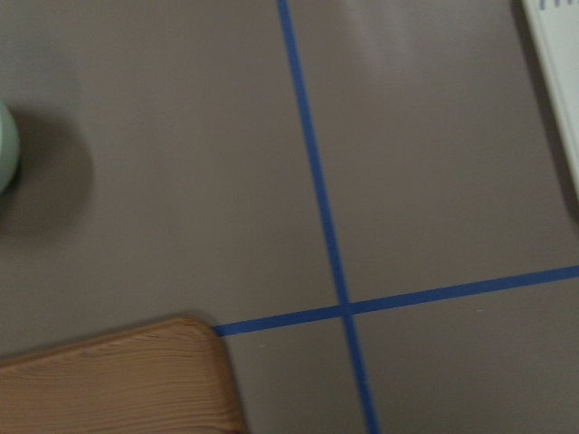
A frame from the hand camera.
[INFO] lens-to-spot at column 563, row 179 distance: 36.4 cm
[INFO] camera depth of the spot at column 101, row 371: 36.6 cm
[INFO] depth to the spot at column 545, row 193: 36.4 cm
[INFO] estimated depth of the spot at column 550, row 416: 34.8 cm
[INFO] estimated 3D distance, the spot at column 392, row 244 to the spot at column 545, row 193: 13.9 cm
